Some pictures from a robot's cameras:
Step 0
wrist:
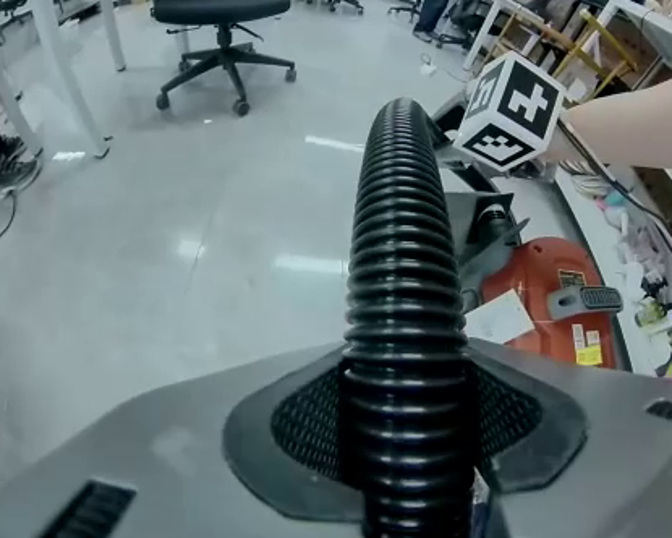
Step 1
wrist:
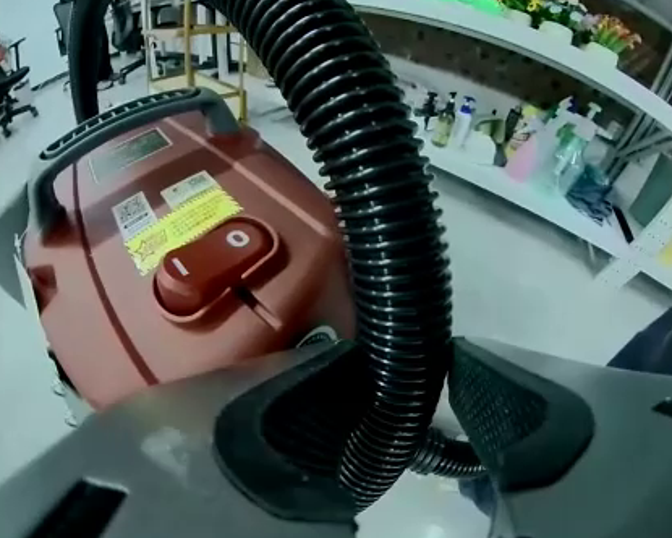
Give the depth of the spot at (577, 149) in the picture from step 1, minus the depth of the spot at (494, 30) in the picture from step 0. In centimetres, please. -89.0 cm
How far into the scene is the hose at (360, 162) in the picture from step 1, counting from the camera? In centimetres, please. 6.5 cm
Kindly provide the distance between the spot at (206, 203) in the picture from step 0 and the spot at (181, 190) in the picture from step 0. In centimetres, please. 11.1 cm
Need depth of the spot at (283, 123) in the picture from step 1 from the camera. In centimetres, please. 108.1 cm
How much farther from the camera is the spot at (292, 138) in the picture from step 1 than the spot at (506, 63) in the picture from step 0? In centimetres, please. 88.9 cm
